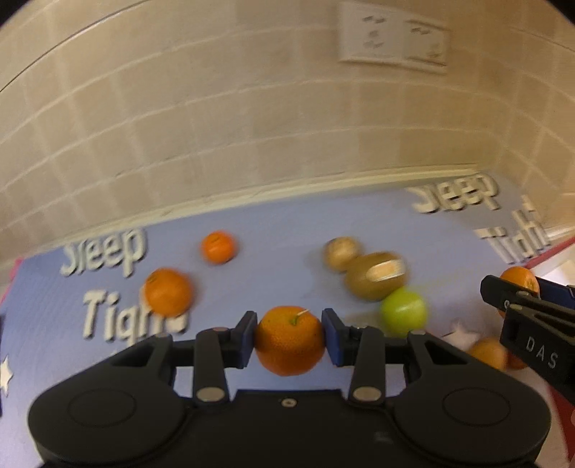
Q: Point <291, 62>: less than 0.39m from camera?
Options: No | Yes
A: Yes
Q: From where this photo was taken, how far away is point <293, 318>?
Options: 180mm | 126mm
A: 126mm
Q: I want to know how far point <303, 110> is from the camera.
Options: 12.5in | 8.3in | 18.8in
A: 12.5in
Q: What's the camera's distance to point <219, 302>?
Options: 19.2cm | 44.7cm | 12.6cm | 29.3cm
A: 29.3cm
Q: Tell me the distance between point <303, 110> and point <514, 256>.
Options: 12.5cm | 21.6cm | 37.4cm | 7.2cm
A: 37.4cm
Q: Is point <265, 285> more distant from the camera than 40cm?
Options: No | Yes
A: No
